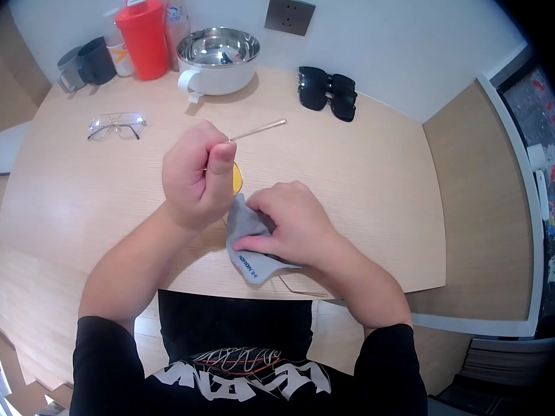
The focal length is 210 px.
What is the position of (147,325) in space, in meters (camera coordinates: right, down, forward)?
(-0.654, 0.602, 0.825)

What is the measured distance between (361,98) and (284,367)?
1.929 ft

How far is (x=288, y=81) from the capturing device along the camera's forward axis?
43.3 cm

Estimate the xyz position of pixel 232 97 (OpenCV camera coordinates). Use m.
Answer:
(-0.085, -0.224, 0.383)

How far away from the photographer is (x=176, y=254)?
8.64 inches

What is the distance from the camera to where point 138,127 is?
0.310m

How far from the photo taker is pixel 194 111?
13.94 inches

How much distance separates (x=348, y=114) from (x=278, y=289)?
0.402m

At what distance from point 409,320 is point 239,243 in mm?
322

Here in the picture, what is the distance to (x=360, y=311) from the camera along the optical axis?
11.09 inches

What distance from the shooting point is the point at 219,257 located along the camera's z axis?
30.3cm

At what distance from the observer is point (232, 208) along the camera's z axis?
0.253 metres

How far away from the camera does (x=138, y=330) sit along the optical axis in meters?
0.795

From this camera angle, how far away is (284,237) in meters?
0.245

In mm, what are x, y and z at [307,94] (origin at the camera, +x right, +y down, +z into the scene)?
(72, -252, 423)
